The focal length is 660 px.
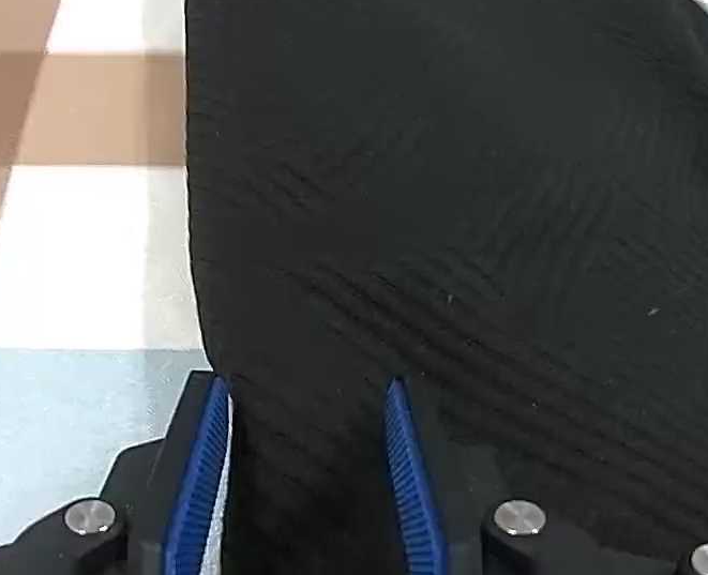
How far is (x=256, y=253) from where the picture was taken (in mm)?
160

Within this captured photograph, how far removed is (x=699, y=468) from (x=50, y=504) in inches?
6.37

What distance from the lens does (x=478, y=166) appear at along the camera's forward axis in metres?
0.194

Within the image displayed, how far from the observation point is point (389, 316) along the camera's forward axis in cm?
15.6

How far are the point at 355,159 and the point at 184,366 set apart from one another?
74mm

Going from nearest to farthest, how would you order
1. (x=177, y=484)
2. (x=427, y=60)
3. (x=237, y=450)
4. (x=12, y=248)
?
(x=177, y=484) → (x=237, y=450) → (x=12, y=248) → (x=427, y=60)

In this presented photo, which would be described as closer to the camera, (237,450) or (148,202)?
(237,450)

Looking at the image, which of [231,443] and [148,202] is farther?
[148,202]

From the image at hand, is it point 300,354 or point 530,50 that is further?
point 530,50

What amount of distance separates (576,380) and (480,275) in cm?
3.7

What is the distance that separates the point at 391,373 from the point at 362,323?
0.046 feet

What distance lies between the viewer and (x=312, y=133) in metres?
0.186

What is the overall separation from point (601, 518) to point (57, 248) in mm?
164

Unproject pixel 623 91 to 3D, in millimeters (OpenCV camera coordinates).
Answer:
(111, -77, 245)

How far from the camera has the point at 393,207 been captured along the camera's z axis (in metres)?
0.176

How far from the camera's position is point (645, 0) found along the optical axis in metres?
0.296

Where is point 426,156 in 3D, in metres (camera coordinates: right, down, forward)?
(0.021, -0.038, 0.190)

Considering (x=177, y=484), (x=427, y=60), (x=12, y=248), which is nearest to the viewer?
(x=177, y=484)

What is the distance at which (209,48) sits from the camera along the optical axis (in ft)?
0.659

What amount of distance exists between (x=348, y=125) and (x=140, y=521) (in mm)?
139

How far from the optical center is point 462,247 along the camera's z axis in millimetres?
173

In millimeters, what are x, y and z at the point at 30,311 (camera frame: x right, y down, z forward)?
(-88, 8, 166)

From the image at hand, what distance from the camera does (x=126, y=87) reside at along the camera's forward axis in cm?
22.9
